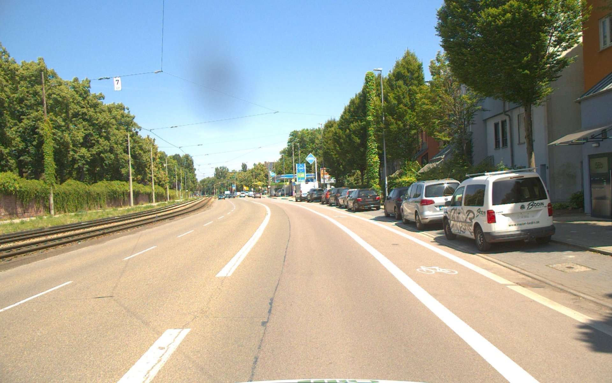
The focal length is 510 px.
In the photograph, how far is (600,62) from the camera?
2129cm

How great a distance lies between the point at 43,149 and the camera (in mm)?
45724

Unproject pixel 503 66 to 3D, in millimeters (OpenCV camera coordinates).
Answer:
(7411, -4460, 19849)

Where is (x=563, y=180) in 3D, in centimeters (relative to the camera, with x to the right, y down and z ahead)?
(1179, -35, 2404)

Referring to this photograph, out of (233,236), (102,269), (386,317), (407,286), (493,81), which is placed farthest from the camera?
(493,81)

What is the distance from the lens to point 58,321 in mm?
6811

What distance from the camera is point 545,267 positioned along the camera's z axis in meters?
10.1

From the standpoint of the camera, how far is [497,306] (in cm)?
707

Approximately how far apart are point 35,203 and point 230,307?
143 ft

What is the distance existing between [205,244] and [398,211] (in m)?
11.2

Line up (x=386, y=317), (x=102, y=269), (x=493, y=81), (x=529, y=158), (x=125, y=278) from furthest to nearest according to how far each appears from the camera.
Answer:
(x=529, y=158) > (x=493, y=81) > (x=102, y=269) > (x=125, y=278) > (x=386, y=317)

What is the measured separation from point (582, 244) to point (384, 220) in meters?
13.6

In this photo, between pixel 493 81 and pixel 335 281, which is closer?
pixel 335 281

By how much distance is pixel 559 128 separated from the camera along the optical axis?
946 inches

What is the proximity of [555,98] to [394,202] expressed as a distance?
875 centimetres

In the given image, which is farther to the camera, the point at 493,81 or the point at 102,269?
the point at 493,81

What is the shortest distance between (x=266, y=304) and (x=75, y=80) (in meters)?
68.1

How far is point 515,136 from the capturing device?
2833 centimetres

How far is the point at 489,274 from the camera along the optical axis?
9.71 metres

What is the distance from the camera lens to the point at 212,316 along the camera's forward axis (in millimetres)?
6560

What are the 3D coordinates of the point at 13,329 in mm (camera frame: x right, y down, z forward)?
(-3801, 1718, 6572)

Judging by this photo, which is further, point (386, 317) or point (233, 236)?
point (233, 236)

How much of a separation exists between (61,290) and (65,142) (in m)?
48.6
